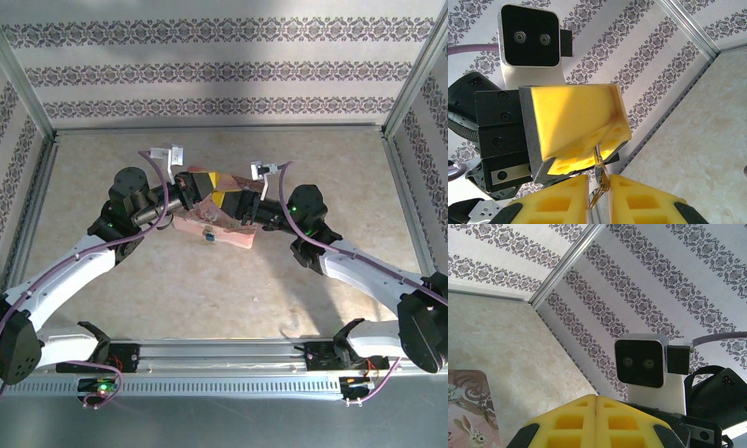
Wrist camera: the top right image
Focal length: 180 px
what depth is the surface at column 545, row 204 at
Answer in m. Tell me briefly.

Estimated at 0.069 meters.

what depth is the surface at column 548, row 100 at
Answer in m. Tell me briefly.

Estimated at 0.078 meters.

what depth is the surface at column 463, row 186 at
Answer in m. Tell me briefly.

Estimated at 0.266 meters.

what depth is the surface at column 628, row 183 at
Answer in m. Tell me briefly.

Estimated at 0.079 meters.

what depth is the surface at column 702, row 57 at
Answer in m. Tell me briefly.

Estimated at 0.744 meters.

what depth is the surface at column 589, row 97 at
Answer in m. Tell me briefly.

Estimated at 0.075 meters.

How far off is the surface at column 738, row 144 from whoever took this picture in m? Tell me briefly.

Roughly 0.387 meters from the viewpoint.

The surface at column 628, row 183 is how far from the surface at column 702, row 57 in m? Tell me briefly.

It comes to 0.827 meters.

